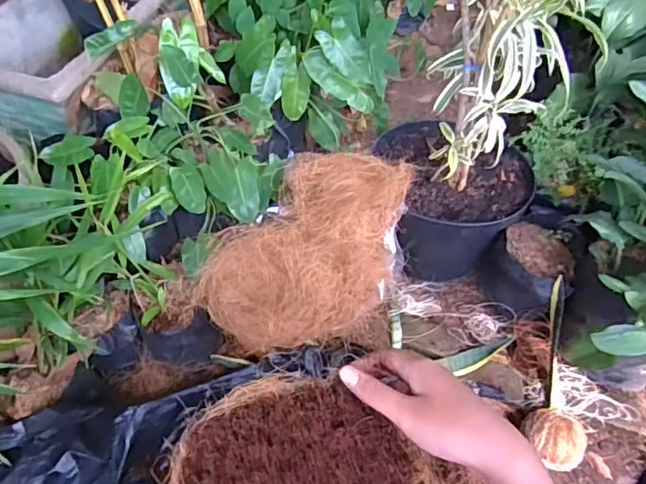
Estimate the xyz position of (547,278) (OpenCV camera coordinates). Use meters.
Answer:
(0.362, 0.061, 0.884)

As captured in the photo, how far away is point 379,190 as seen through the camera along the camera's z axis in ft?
2.615

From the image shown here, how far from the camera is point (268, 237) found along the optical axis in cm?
78.2

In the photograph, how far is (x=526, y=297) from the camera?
3.007 ft

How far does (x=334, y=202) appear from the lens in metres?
0.787

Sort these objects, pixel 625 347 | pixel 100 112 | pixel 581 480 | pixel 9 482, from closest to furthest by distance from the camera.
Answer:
pixel 625 347, pixel 9 482, pixel 581 480, pixel 100 112

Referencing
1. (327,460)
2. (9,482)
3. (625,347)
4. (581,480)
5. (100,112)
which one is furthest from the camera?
(100,112)

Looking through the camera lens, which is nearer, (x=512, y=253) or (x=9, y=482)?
(x=9, y=482)

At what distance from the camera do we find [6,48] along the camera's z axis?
115.7cm

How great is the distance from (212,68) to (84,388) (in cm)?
54.7

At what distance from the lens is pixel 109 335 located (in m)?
0.817

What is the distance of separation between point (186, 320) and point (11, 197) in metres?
0.375

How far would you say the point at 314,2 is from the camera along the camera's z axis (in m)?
0.990

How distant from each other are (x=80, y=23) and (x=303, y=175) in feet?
2.618

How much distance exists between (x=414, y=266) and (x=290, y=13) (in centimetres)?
53.8

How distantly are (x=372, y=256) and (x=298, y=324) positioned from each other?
5.91 inches

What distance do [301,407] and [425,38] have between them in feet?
4.516

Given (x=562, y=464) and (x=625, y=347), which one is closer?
(x=625, y=347)

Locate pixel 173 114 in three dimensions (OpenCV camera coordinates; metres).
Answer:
(-0.234, -0.199, 0.843)

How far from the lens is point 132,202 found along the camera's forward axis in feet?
2.594

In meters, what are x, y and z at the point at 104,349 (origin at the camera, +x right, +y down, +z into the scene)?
(-0.330, 0.163, 0.806)

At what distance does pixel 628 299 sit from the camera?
2.420ft

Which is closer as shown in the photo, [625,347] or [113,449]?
[625,347]
